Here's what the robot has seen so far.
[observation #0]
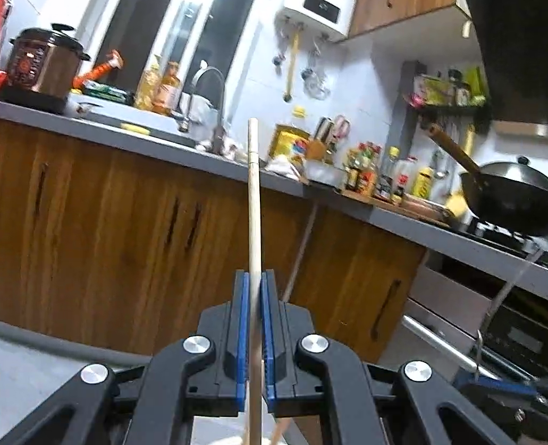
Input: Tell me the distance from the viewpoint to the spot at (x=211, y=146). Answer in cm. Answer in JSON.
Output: {"value_cm": 130.1}
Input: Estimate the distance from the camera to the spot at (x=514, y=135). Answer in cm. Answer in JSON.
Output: {"value_cm": 95.1}
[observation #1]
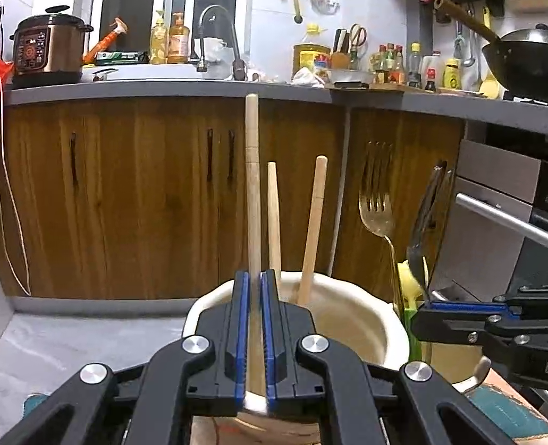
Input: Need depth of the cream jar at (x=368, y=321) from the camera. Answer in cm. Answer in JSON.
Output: {"value_cm": 13.3}
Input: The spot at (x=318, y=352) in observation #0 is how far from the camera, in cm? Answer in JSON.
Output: {"value_cm": 7.8}
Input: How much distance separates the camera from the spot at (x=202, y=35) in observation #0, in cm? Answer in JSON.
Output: {"value_cm": 143.9}
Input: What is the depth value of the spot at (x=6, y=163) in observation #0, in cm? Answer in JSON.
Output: {"value_cm": 68.3}
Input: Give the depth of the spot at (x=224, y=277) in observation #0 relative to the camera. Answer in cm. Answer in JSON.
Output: {"value_cm": 102.2}
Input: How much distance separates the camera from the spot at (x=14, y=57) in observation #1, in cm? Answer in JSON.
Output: {"value_cm": 70.5}
